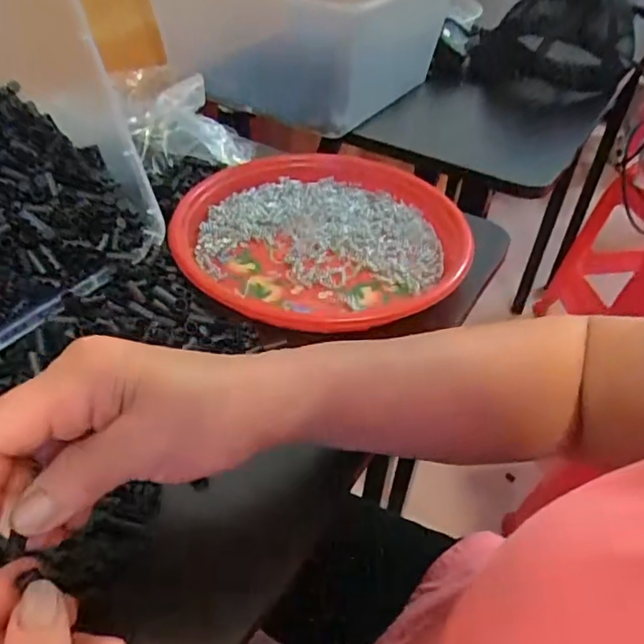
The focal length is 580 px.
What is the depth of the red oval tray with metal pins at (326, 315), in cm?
48.2
